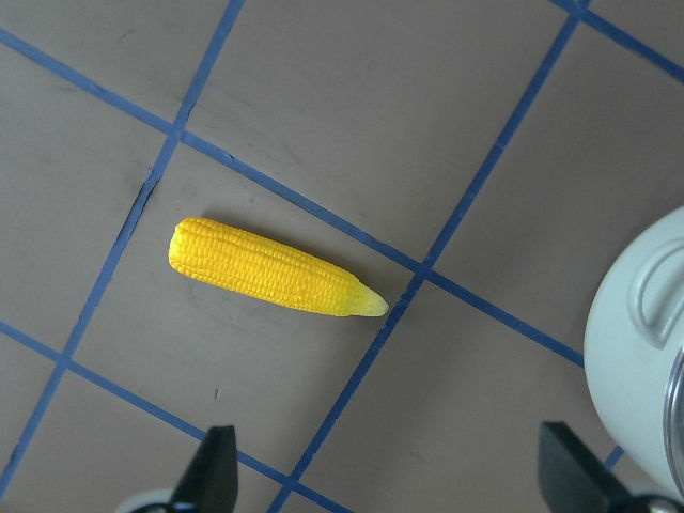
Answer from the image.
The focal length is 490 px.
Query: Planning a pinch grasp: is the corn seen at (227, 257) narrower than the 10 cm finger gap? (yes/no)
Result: yes
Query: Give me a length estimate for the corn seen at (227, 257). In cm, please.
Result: about 18.2 cm
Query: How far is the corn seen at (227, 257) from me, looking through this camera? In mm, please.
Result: about 386 mm
